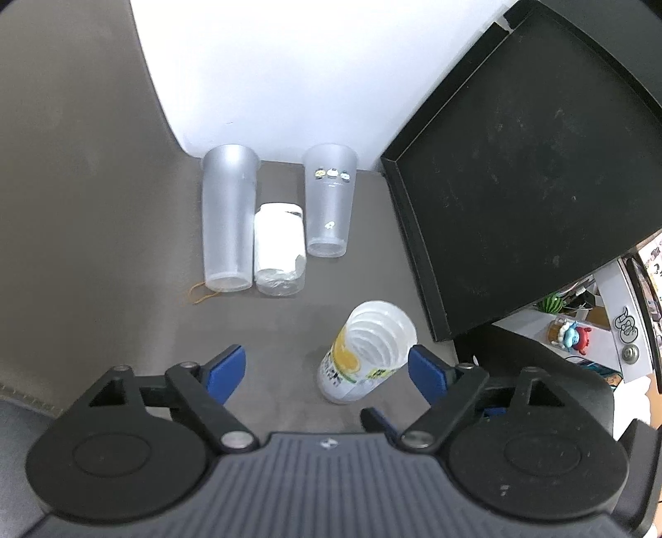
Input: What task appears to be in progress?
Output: Possibly picking up or placing a container
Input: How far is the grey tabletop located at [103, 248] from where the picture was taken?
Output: Roughly 23.7 centimetres
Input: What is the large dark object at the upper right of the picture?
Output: A black tray or shallow box
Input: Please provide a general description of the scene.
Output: A gripper with blue pads on its black fingers is positioned over a grey surface holding several containers, including two translucent cups and a white container. Another white container with a colourful label stands near the fingers. A large black tray is on the right, with assorted small items visible beyond it.
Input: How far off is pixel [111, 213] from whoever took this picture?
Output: Roughly 25.1 centimetres
